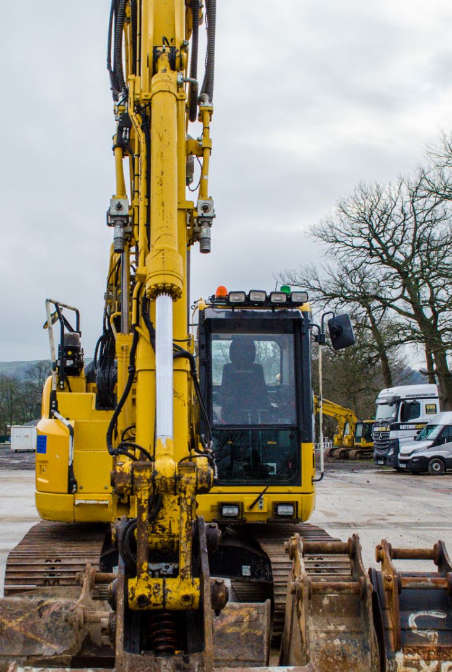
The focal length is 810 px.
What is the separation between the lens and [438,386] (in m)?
34.5

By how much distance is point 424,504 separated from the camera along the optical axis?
1802cm

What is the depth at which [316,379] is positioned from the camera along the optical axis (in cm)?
3689

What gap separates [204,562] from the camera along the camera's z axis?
3.28 meters

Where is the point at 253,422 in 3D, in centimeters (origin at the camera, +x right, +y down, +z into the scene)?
(22, 72, 676)

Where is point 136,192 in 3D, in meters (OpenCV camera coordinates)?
(-0.52, -0.82, 4.72)

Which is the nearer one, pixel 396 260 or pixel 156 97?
pixel 156 97

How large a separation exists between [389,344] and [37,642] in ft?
103

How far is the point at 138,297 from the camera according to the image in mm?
4329

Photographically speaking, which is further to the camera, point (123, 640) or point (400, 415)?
point (400, 415)

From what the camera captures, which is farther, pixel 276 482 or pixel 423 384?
pixel 423 384

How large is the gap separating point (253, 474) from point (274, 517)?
382mm

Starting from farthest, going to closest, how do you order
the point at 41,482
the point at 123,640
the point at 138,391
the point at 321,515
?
the point at 321,515
the point at 41,482
the point at 138,391
the point at 123,640

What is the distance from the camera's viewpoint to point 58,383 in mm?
7255

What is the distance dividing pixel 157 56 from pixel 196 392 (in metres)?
1.96

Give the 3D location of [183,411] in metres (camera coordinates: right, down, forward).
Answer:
(-0.22, 0.39, 4.14)

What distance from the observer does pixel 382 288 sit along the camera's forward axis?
35706mm

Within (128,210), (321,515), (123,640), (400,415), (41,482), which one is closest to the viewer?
(123,640)

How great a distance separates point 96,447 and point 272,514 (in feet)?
5.02

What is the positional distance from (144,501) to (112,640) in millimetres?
701

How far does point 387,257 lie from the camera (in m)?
36.0

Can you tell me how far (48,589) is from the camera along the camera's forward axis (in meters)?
5.20

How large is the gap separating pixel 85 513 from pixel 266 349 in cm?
202
